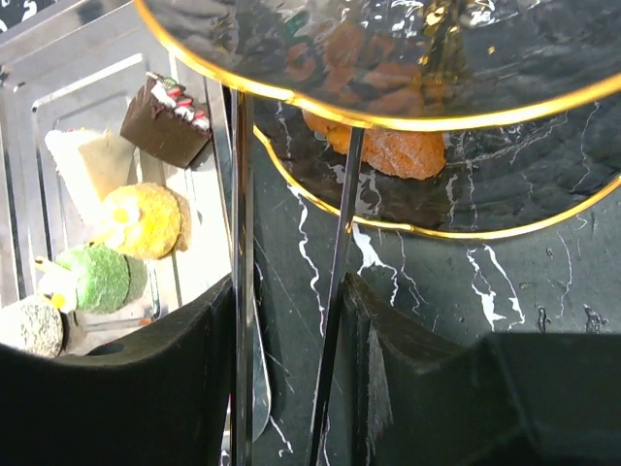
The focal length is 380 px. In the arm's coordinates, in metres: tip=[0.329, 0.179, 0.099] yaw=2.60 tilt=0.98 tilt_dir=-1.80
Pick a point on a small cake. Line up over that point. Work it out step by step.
Small cake: pixel (165, 121)
Going straight down, the gripper lands at: (351, 269)
Gap right in the image ≈ -0.105 m
Gap up in the image ≈ 0.089 m
Image right, in the arm's axes = (cos(yaw), sin(yaw)) = (cos(2.60), sin(2.60)) = (-0.857, 0.516)
Image up, in the arm's axes = (-sin(yaw), cos(yaw)) = (-0.516, -0.857)
Move = gap right × image right + gap up × image up = -0.105 × (-0.857, 0.516) + 0.089 × (-0.516, -0.857) = (0.044, -0.130) m
Goal = tip + move = (0.329, 0.179) + (0.044, -0.130) = (0.373, 0.049) m
Length of the move = √(0.044² + (-0.130)²) = 0.137 m
Lined up to begin with (within 0.02 m)? 0.137 ≥ 0.02, so no
